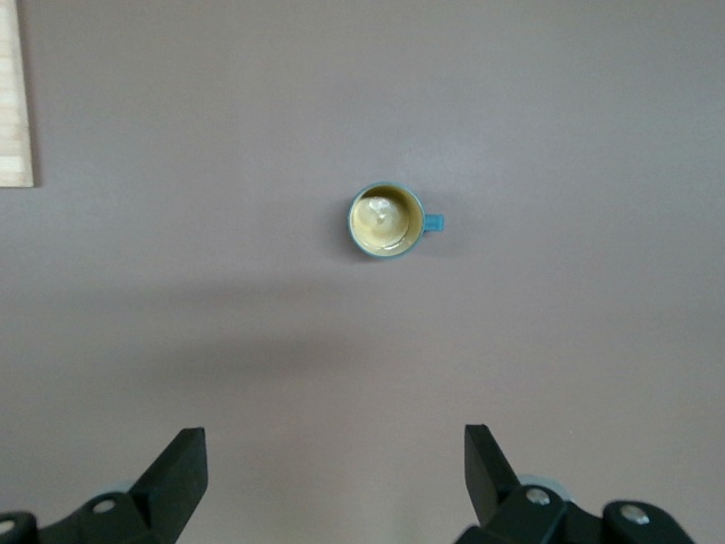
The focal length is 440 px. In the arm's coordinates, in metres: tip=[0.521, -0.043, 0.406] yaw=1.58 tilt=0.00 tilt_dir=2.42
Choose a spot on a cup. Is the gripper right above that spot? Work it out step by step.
Cup: at (389, 220)
Spot straight below the gripper: (353, 283)
Gap right in the picture ≈ 0.046 m
Gap up in the picture ≈ 0.081 m
Picture right, in the arm's axes = (cos(yaw), sin(yaw)) = (cos(1.58), sin(1.58)) = (-0.009, 1.000)
Picture up, in the arm's axes = (-sin(yaw), cos(yaw)) = (-1.000, -0.009)
Move = gap right * picture right + gap up * picture up = 0.046 * (-0.009, 1.000) + 0.081 * (-1.000, -0.009) = (-0.081, 0.045) m
Goal = tip + move = (0.521, -0.043) + (-0.081, 0.045) = (0.440, 0.002) m
Length of the move = sqrt((-0.081)^2 + 0.045^2) = 0.093 m
Lined up (within 0.02 m)? 0.093 >= 0.02, so no
